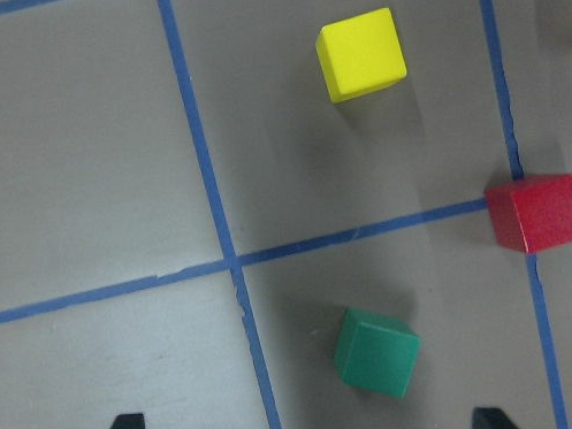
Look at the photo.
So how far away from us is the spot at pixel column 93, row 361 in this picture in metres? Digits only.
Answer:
0.43
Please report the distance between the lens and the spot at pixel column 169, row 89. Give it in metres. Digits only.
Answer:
0.42
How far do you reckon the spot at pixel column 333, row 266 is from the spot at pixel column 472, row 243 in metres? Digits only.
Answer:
0.12
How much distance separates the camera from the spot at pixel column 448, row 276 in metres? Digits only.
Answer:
0.45
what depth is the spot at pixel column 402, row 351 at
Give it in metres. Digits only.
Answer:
0.40
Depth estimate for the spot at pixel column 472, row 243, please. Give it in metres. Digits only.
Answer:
0.45
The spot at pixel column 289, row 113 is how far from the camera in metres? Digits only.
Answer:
0.43
